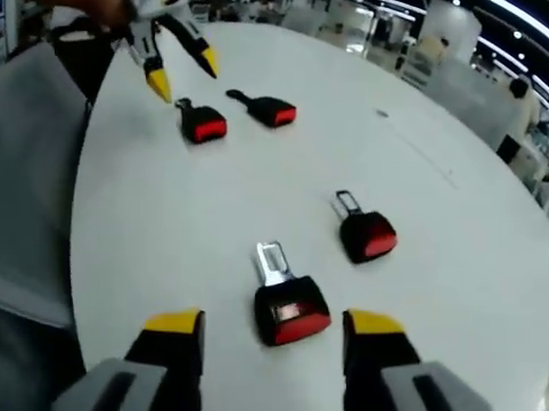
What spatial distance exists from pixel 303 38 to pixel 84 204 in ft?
4.843

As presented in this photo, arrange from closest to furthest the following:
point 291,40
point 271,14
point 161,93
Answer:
point 161,93, point 291,40, point 271,14

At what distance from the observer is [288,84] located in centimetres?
51.3

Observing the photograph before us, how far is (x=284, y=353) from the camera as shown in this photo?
15.8 cm

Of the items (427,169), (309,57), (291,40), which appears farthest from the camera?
(291,40)

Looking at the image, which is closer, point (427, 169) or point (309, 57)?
point (427, 169)

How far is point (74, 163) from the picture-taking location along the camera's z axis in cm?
26.5

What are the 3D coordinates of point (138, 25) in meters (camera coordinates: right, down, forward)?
(-0.171, -0.233, 0.205)

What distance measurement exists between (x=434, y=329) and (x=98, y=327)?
310mm

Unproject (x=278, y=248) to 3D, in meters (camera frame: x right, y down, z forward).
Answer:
(0.004, 0.039, 0.214)

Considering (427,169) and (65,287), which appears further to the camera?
(427,169)

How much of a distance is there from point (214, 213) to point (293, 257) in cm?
8.8

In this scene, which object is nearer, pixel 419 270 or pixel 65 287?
pixel 65 287

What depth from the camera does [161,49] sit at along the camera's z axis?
67.5 cm

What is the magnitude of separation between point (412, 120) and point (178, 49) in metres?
0.801

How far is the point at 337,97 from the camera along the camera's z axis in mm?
514

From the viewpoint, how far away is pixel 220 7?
387.6 centimetres

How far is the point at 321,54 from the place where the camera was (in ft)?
2.929

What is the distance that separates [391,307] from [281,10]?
6.009 m

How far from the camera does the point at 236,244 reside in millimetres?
216

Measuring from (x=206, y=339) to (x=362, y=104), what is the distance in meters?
0.570

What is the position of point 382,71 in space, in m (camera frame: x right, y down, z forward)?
(0.523, -0.643, 0.940)

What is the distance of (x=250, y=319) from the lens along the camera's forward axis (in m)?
0.172
